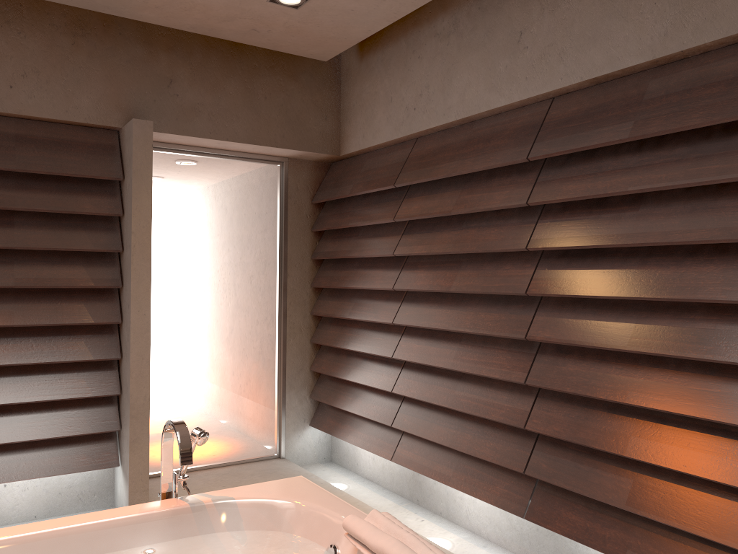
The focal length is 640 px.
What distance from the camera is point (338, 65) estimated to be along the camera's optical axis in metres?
4.17

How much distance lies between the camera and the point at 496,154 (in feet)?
9.49

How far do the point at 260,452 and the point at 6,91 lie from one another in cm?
255

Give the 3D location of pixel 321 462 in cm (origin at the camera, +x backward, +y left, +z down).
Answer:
(-440, 33, 128)

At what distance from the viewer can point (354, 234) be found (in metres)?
4.02

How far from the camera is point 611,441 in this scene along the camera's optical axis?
2.35m

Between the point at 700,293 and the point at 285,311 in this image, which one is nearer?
the point at 700,293

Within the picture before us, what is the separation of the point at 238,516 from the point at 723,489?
1.56 metres

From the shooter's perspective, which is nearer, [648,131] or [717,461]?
[717,461]

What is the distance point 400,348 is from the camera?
351 cm

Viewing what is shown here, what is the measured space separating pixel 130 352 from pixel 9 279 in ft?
2.20

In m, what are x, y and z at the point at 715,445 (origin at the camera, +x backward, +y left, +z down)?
(-2.07, -1.12, 0.54)

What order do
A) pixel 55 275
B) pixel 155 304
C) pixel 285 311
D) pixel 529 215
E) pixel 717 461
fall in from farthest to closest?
1. pixel 285 311
2. pixel 155 304
3. pixel 55 275
4. pixel 529 215
5. pixel 717 461

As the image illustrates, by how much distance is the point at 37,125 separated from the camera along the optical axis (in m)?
3.29

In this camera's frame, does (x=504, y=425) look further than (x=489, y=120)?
No

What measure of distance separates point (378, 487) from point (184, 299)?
5.40 ft

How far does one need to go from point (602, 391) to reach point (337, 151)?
2.43m

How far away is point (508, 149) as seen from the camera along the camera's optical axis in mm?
2838

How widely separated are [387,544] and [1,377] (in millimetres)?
2438

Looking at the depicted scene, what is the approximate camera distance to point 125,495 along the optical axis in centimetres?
331

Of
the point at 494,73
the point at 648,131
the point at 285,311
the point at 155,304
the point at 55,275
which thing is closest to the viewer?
the point at 648,131

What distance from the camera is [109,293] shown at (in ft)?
11.2

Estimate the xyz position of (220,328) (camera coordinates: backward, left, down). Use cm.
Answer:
(-404, 94, 33)
